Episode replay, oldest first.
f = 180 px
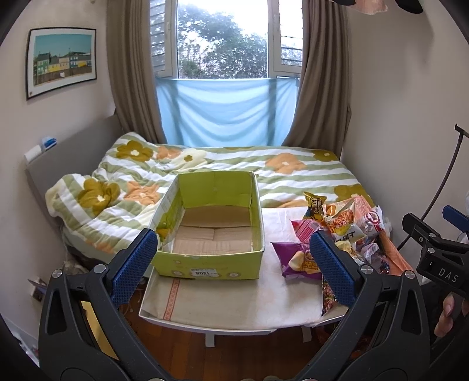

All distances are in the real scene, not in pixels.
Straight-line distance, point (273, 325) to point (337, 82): 157.7 cm.
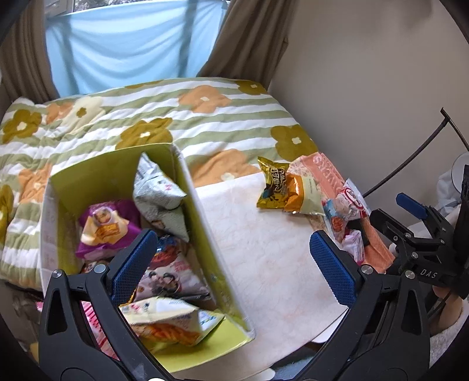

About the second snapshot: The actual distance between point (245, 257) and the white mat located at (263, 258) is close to 3.5 cm.
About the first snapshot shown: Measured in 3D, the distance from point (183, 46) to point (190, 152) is 101.8 cm.
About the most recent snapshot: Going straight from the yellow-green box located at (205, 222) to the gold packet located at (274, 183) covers 21.3 cm.
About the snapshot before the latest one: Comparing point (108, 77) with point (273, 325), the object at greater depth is point (108, 77).
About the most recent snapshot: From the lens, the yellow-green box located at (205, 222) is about 21.3 cm away.
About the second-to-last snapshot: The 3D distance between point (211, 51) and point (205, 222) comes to 148.1 cm.
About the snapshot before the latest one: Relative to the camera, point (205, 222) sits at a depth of 55.4 cm.
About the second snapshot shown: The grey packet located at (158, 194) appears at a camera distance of 22.1 cm.
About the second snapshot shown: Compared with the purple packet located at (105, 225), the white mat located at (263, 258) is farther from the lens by 10.4 cm.
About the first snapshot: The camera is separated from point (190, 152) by 135.5 cm.
